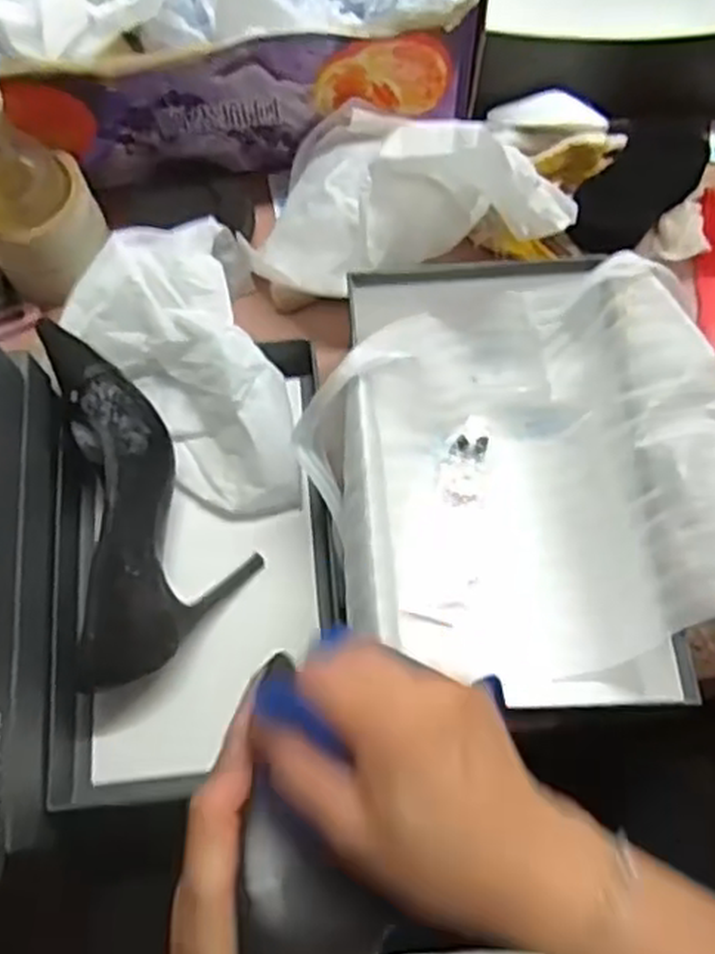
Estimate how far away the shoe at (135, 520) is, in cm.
54.8
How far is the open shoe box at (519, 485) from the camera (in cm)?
53.4
